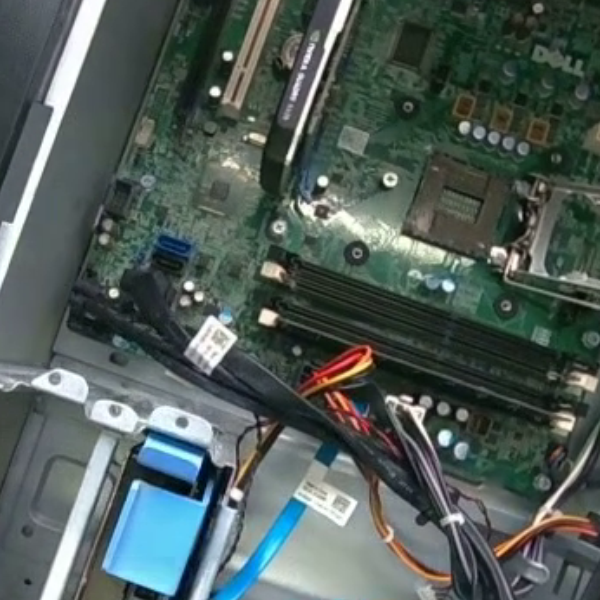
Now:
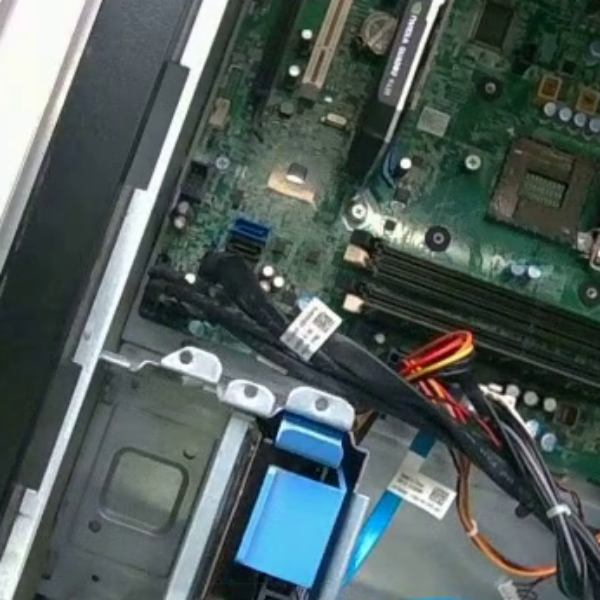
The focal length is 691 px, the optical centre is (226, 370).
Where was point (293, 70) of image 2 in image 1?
[214, 90]
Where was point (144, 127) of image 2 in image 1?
[9, 164]
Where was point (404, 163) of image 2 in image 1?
[322, 181]
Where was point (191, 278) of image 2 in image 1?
[115, 293]
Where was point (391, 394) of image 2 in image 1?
[287, 407]
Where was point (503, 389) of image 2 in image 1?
[415, 400]
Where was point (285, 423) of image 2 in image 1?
[149, 441]
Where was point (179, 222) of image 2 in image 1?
[103, 239]
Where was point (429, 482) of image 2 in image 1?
[332, 491]
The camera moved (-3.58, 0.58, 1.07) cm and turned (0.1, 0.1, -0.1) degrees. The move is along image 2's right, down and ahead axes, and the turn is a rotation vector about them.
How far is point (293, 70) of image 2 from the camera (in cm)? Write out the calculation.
In image 1: (214, 90)
Lens distortion: small
Corrected for the turn = (214, 90) rotated by (-0.1, -0.1, 0.1) degrees = (213, 91)
Parallax in x = 213 - 293 = -80 px
Pixels from centre = 213 - 226 = -13 px
Depth = (focal length * move right - pixels from centre * move ahead) / parallax = (691 * (-3.58) - (-13) * 1.07) / (-80) = (-2473.78 - (-13.91)) / (-80) = -2459.87 / (-80) = 30.7 cm
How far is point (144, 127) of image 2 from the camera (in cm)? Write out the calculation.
In image 1: (9, 164)
Lens distortion: small
Corrected for the turn = (9, 164) rotated by (-0.1, -0.1, 0.1) degrees = (8, 165)
Parallax in x = 8 - 144 = -136 px
Pixels from centre = 8 - 226 = -218 px
Depth = (focal length * move right - pixels from centre * move ahead) / parallax = (691 * (-3.58) - (-218) * 1.07) / (-136) = (-2473.78 - (-233.26)) / (-136) = -2240.52 / (-136) = 16.5 cm
